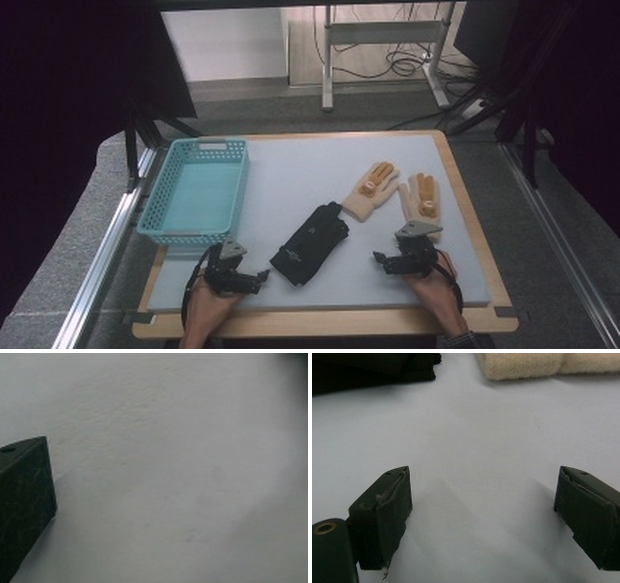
(1) I'd like to know which is nearer the camera: the spot at pixel <184, 394> or the spot at pixel <116, 570>.
Solution: spot at pixel <116, 570>
(2) distance the spot at pixel <114, 506> and the spot at pixel <188, 417>
Report lengths in centimeters. No need to be exact.
Solution: 4
(3) How far away does the spot at pixel <188, 417> sit from the point where this was shot? Report lengths in centimeters. No need to be exact.
Solution: 11
(4) how far away is the spot at pixel <107, 494> from the spot at pixel <184, 394>
Report lengths in centimeters. No need to be exact.
Solution: 5
(5) Could you estimate how far the spot at pixel <225, 464> is from the camera? Report lengths in centimeters. No need to be exact.
Solution: 11
(6) Does the spot at pixel <107, 494> fall at a range of less than 8.3 centimetres from the camera?
Solution: no
(7) Kindly provide the distance between the spot at pixel <116, 570> and the spot at pixel <225, 464>. Report lengths in centimeters. No need to be exact.
Solution: 5
